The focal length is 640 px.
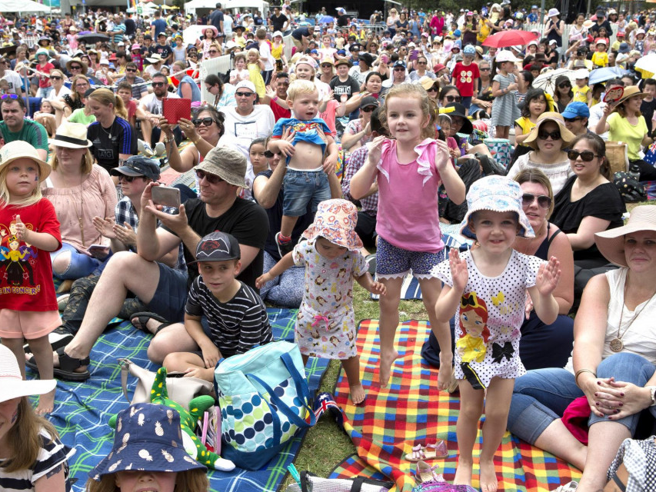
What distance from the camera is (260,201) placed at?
19.0 feet

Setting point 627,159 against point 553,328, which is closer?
point 553,328

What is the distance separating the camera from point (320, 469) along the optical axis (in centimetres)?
357

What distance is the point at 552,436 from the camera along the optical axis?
3.53 meters

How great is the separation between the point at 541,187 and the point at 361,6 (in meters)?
42.6

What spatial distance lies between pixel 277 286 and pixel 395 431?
205 centimetres

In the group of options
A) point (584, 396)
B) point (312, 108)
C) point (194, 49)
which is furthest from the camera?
point (194, 49)

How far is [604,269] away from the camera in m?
4.96

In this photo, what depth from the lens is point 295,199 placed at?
221 inches

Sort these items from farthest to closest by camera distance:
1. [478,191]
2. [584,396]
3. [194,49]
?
[194,49] > [584,396] > [478,191]

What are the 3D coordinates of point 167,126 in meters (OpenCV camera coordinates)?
(-1.46, -1.09, 5.80)

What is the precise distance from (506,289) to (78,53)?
46.3ft

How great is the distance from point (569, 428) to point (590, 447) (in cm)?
49

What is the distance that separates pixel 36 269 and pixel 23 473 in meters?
1.79

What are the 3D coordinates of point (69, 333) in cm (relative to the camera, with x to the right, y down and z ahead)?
(-187, 63, 461)

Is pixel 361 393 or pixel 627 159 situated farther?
pixel 627 159

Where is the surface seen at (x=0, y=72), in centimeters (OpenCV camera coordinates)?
(-641, -339, 1239)

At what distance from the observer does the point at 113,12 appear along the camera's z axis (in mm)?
43788

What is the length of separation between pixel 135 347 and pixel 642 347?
3365 mm

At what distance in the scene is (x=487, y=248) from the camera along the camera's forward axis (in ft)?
9.81

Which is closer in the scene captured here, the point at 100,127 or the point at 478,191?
the point at 478,191

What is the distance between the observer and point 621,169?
7829 millimetres

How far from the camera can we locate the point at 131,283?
4447 millimetres
